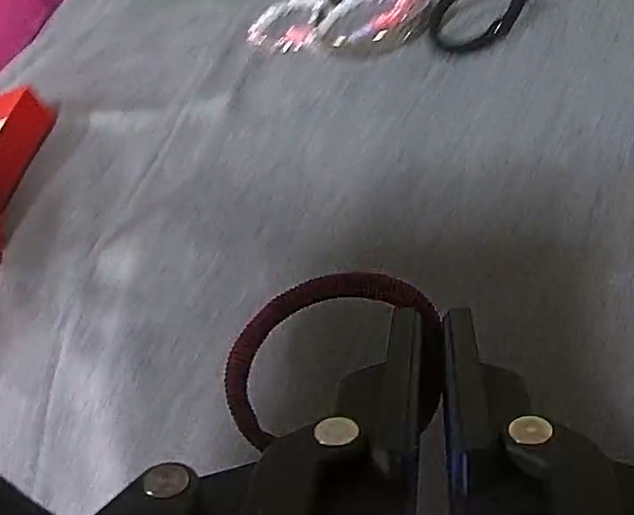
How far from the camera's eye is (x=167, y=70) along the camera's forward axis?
325 mm

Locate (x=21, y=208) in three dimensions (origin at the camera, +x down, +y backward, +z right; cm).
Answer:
(-2.4, -30.9, -18.6)

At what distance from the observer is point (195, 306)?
20.2cm

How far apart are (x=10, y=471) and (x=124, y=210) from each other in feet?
0.45

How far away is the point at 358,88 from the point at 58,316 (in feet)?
0.57

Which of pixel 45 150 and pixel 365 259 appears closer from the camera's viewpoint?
pixel 365 259

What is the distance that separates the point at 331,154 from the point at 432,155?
0.04 metres

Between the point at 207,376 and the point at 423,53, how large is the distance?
0.523 feet

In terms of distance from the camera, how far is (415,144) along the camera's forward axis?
197 mm

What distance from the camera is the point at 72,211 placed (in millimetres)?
281

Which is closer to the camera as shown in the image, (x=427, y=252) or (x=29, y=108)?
(x=427, y=252)

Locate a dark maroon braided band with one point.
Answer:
[315,307]

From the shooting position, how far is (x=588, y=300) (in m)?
0.14

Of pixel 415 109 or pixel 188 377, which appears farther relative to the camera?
pixel 415 109

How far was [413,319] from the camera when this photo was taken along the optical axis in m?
0.12

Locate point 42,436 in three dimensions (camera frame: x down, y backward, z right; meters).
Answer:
(0.078, -0.206, -0.119)

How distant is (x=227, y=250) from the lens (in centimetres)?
21.1

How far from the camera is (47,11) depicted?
20.42 inches
